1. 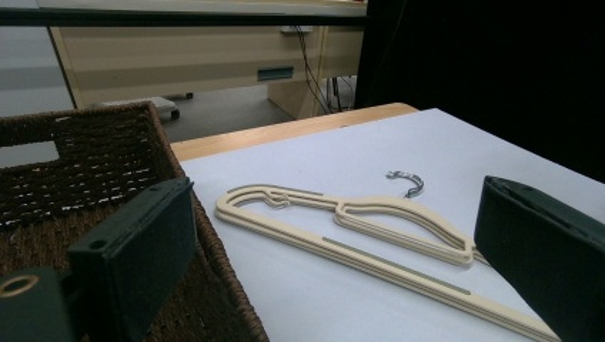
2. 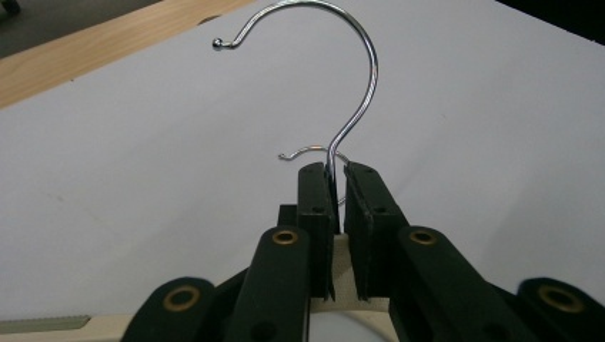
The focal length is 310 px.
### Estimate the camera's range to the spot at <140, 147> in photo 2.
20.3 cm

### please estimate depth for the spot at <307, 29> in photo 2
29.0 cm

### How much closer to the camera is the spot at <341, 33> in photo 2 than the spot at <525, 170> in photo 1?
23.8 cm

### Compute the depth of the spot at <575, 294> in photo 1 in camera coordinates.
6.5 cm

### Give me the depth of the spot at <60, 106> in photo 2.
22.0 cm

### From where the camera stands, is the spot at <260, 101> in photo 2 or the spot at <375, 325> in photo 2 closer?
the spot at <375, 325> in photo 2

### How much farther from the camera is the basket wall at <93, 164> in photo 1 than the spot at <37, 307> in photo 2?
18.4 cm

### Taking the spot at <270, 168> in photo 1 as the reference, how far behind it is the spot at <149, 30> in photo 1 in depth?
78.5 cm

